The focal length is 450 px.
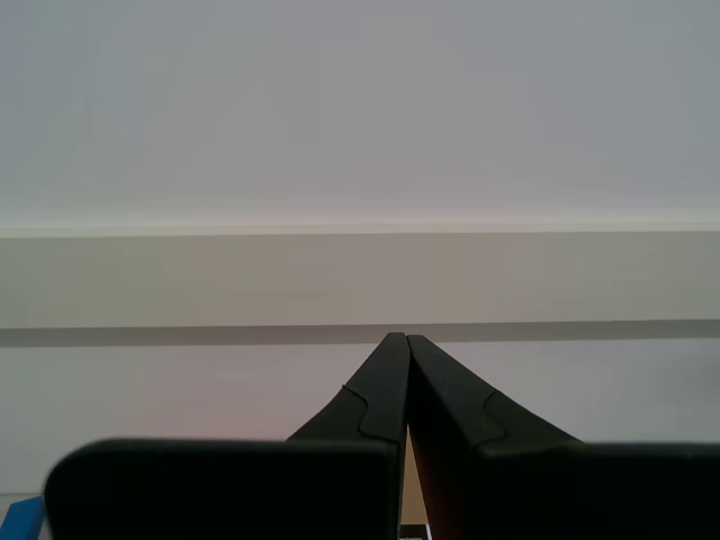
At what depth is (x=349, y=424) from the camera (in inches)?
2.41

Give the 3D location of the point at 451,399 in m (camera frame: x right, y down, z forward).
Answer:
(0.014, 0.020, 0.068)

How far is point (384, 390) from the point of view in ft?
0.238

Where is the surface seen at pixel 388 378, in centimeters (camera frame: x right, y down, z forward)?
(0.5, 1.9, 7.8)

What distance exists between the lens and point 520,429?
0.195 feet

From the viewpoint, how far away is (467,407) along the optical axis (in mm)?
65

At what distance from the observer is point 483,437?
0.186 feet

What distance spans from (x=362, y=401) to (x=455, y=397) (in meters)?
0.014

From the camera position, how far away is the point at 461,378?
7.7 cm

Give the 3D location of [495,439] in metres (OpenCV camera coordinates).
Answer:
(0.017, 0.022, 0.056)

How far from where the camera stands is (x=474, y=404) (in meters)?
0.066

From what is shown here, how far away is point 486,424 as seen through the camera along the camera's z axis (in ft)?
0.198

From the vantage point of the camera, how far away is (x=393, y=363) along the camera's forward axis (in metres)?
0.085
